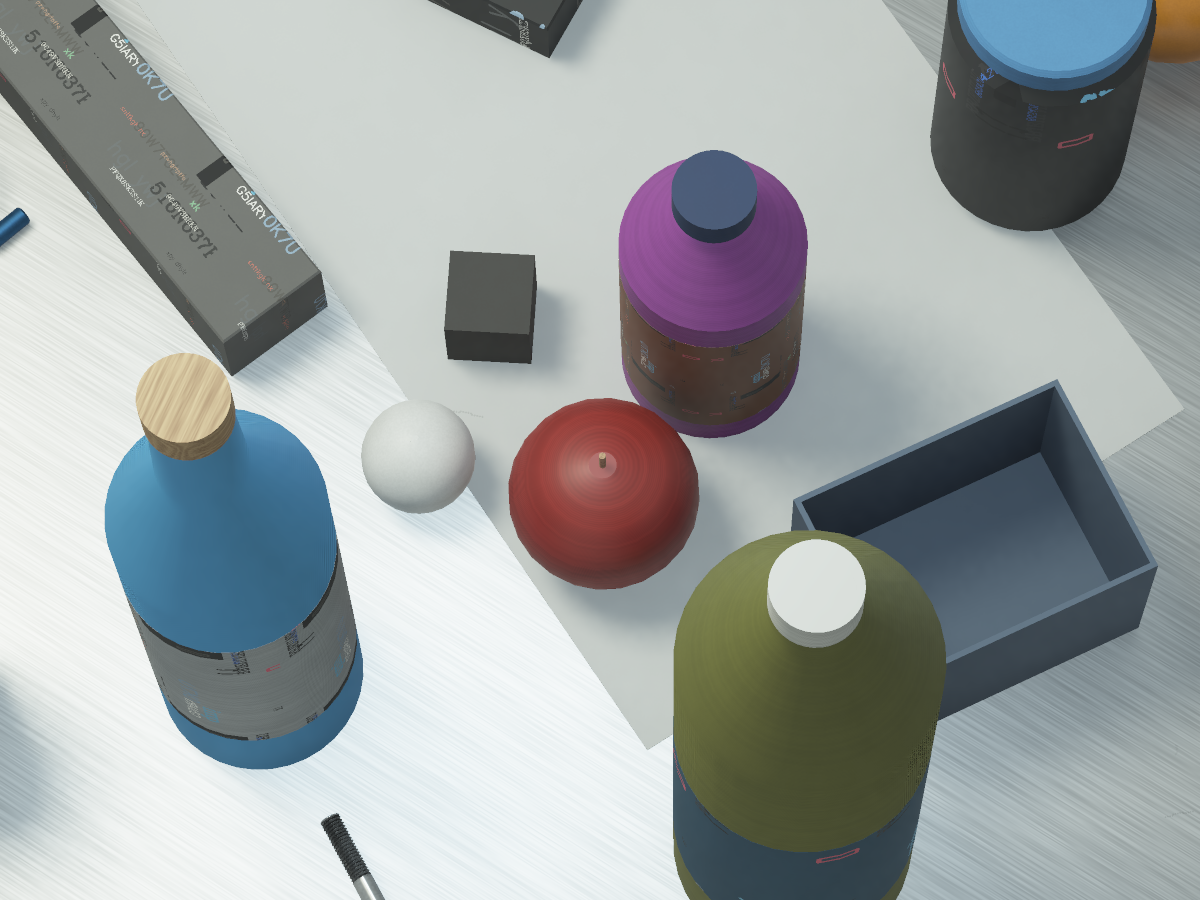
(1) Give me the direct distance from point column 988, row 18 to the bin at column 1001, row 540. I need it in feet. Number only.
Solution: 0.7
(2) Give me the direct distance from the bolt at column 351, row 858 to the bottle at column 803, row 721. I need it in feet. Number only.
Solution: 1.0
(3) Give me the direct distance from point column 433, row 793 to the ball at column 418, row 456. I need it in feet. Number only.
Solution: 0.4
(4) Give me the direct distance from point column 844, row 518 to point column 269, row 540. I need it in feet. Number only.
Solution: 0.9
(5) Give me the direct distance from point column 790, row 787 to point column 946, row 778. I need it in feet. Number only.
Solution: 0.8
